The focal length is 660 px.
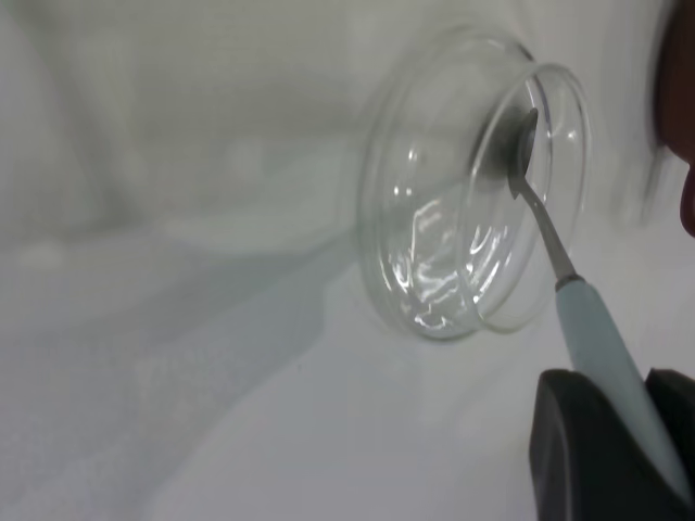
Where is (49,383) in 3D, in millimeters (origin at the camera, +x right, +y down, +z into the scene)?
(-56, 21, 122)

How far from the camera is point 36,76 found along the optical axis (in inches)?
4.23

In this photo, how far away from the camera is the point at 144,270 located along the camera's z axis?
0.429ft

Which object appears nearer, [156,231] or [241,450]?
[156,231]

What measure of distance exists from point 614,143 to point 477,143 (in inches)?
4.25

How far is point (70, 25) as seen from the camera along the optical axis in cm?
10.9

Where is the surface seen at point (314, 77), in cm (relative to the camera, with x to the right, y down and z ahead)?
(-0.9, -4.3, 15.1)

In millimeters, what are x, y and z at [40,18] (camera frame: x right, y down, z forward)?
(-49, -39, 106)

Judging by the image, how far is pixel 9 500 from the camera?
122 millimetres

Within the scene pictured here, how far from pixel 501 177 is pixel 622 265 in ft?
0.468

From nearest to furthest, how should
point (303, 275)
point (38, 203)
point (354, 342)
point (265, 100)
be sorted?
point (38, 203) → point (265, 100) → point (303, 275) → point (354, 342)

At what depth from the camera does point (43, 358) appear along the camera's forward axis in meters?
0.120

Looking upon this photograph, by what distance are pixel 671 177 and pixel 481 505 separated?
7.79 inches

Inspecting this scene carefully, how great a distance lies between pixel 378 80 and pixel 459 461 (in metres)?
0.154

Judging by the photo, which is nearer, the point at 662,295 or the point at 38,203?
the point at 38,203

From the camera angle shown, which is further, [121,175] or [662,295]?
[662,295]

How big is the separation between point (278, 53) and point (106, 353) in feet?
0.232

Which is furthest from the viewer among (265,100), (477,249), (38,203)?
(477,249)

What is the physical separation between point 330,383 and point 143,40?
10.2 cm

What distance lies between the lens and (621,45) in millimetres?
266

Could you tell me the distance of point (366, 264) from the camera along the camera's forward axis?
18.2cm

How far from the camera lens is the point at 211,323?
0.146 meters

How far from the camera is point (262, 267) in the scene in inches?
6.04
